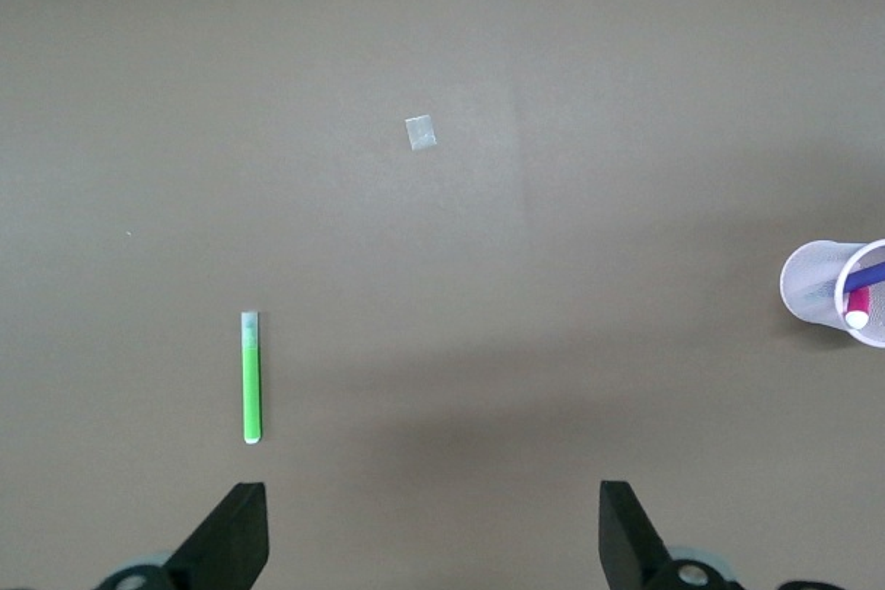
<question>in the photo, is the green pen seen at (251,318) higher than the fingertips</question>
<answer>yes</answer>
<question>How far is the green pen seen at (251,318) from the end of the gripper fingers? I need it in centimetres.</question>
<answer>44.4</answer>
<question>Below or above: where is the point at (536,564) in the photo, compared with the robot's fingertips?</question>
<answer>below</answer>
